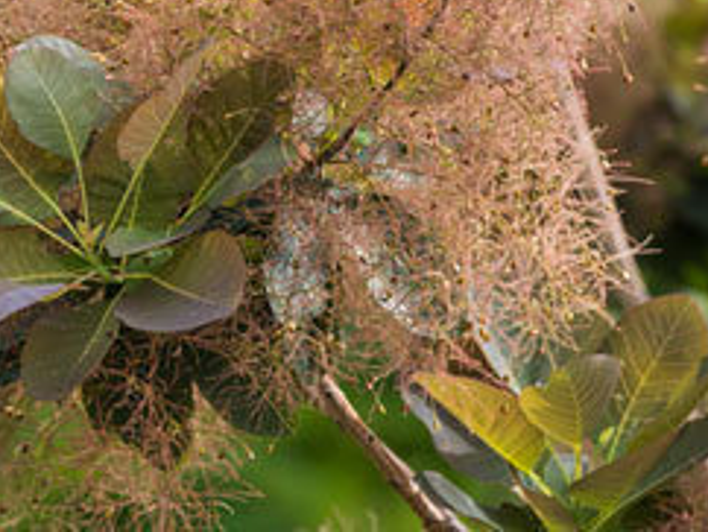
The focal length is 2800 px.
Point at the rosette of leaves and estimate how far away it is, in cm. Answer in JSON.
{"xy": [92, 223], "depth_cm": 81.3}
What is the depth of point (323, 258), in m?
0.796
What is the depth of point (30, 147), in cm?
81.6
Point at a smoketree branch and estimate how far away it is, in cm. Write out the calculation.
Position in the image: (381, 457)
Edge pixels: (317, 381), (449, 530)
Size in pixels = √((449 - 317)² + (530 - 381)²) = 199 px
Actual size ≈ 6.0 cm
Depth = focal length × actual size / size in pixels = 2800 × 6.0 / 199 = 84.4 cm
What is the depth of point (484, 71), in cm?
78.6
